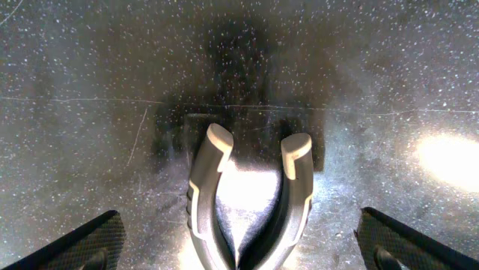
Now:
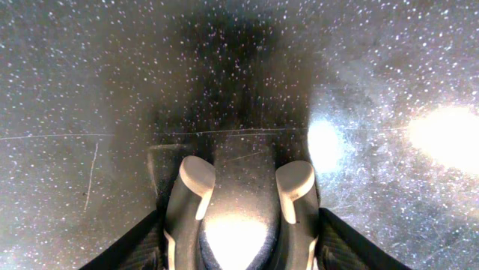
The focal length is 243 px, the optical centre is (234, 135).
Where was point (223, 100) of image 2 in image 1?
[248, 81]
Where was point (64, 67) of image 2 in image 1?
[131, 46]
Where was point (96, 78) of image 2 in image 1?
[154, 56]
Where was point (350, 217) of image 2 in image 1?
[341, 187]
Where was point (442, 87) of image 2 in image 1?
[416, 84]
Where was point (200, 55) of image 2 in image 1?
[234, 45]
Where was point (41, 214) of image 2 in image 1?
[92, 165]
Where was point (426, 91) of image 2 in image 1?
[403, 86]
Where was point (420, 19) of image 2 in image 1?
[400, 31]
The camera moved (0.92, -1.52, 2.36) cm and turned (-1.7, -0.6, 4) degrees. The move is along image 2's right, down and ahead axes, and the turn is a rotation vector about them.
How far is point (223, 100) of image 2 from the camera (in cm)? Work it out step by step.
Match in image 1: (248, 81)
Lens distortion: small
Without the rotation = (248, 81) rotated by (1.7, 0.6, -4) degrees = (247, 72)
Shift in y = 72 - 100 = -28 px
Pixels from centre = 72 - 135 = -63 px
Depth = (focal length · move down - pixels from centre · move ahead) / shift = (243 · (-1.52) - (-63) · 2.36) / (-28) = (-369.36 - (-148.68)) / (-28) = -220.68 / (-28) = 7.9 cm
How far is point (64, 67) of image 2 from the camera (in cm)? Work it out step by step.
Match in image 1: (131, 46)
Lens distortion: small
Without the rotation = (131, 46) rotated by (1.7, 0.6, -4) degrees = (127, 46)
Shift in x = 127 - 64 = 63 px
Pixels from centre = 127 - 234 = -107 px
Depth = (focal length · move right - pixels from centre · move ahead) / shift = (243 · 0.92 - (-107) · 2.36) / 63 = (223.56 - (-252.52)) / 63 = 476.08 / 63 = 7.6 cm
